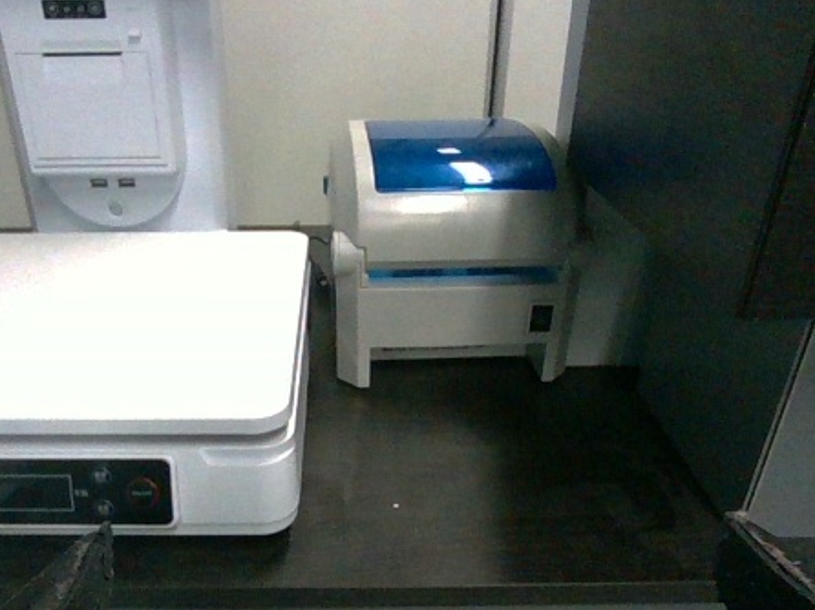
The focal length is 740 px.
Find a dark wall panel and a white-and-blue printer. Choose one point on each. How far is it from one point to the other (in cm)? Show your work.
Dark wall panel: at (726, 152), depth ≈ 29.6 cm
White-and-blue printer: at (452, 241), depth ≈ 49.3 cm
Gap in the image plane ≈ 8.0 cm
Depth gap = 49.3 − 29.6 = 19.7 cm
Straight-line distance = √(gap in the image plane² + depth gap²) = √(8.0² + 19.7²) = 21.3 cm
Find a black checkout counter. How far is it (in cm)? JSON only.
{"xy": [472, 481], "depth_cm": 45.2}
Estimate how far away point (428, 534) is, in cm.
41.0
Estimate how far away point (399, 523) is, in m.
0.419
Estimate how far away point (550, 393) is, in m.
0.540
